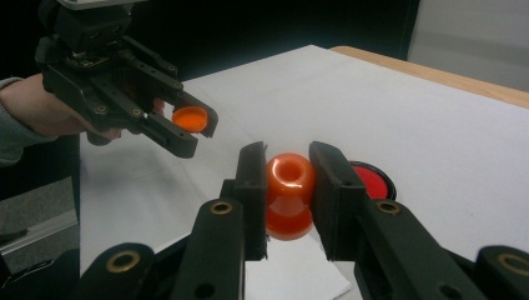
What's the camera's distance to the orange nozzle seen at (190, 115)? Answer in a sentence.
The distance from the camera to the orange nozzle seen at (190, 115) is 20.7 centimeters.
Tell me how wide the orange nozzle seen at (190, 115) is. Answer in a sentence.
In reality, the orange nozzle seen at (190, 115) is 2.5 centimeters wide.
